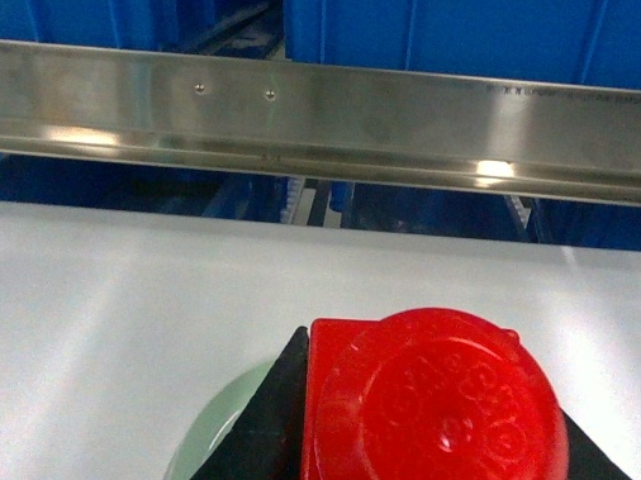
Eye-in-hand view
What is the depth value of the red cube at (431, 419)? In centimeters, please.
Looks like 6.1 centimeters.

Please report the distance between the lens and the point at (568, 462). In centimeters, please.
The point at (568, 462) sits about 6.3 centimeters away.

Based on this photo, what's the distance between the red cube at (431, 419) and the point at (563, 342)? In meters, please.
roughly 0.408 meters

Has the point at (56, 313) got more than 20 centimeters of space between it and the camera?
Yes

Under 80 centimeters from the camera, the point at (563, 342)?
Yes

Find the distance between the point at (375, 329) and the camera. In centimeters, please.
Approximately 7.5 centimeters.

